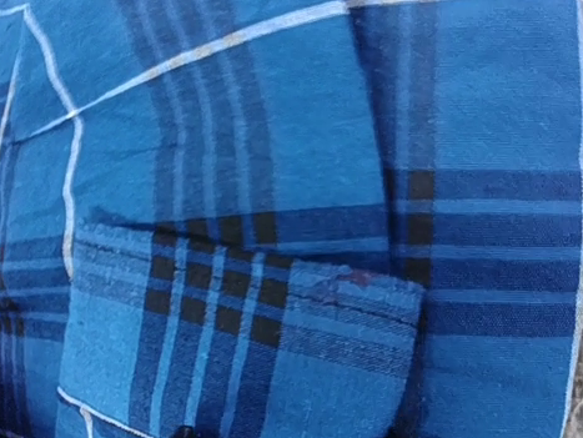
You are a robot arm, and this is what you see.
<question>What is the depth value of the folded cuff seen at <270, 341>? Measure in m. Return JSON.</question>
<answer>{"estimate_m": 0.093}</answer>
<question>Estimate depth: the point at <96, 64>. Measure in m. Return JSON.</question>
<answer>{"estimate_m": 0.129}</answer>
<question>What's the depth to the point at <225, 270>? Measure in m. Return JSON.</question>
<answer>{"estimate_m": 0.100}</answer>
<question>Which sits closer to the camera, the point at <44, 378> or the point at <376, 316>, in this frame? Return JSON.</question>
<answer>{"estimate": "point at <376, 316>"}</answer>
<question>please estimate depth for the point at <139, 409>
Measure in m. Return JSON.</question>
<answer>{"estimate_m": 0.101}</answer>
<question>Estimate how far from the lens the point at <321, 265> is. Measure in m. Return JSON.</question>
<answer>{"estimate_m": 0.093}</answer>
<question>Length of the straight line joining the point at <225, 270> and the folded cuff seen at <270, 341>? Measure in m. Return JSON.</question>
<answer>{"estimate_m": 0.020}</answer>
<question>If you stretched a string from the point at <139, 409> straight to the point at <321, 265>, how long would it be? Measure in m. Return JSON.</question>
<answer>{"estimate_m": 0.062}</answer>
